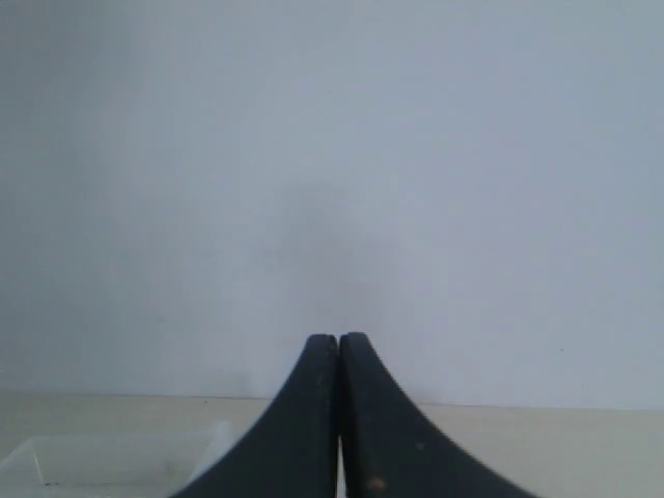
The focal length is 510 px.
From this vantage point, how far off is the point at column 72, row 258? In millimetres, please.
734 millimetres

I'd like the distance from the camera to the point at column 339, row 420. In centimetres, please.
10.4 centimetres

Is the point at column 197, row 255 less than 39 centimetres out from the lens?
no

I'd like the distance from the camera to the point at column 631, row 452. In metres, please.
0.548 metres

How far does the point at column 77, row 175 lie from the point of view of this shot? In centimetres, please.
69.2 centimetres

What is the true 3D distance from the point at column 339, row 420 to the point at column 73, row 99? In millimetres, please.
677 millimetres

